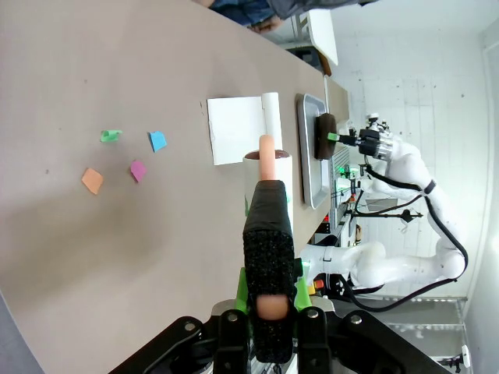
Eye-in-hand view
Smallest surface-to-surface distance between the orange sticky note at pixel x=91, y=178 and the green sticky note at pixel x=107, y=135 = 30 mm
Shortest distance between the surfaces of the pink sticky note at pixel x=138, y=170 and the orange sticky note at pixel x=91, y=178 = 39 mm
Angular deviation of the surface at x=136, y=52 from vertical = 90 deg
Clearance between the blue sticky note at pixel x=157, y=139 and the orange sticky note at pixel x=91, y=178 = 80 mm
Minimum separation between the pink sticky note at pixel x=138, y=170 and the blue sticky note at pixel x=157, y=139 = 25 mm
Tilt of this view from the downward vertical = 62 deg
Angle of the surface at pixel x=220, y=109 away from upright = 43 deg
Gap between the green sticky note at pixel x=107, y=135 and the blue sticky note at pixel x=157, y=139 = 48 mm
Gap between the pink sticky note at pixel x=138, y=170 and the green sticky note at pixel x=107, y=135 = 35 mm
